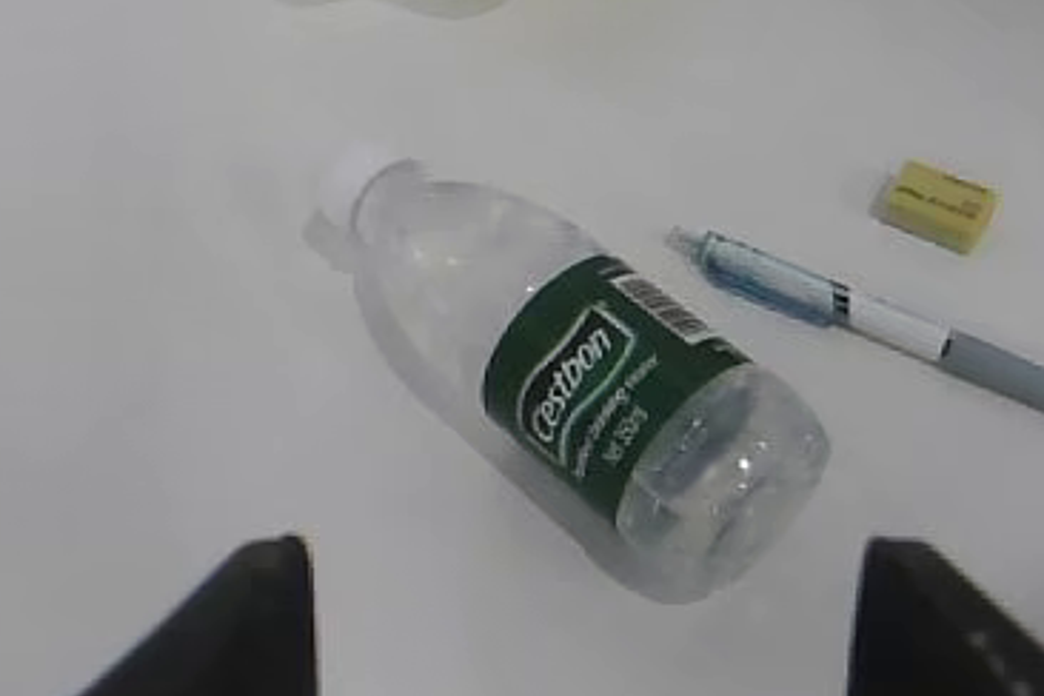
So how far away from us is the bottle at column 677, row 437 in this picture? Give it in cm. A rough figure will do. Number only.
35

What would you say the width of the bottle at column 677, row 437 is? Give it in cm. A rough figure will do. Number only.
6

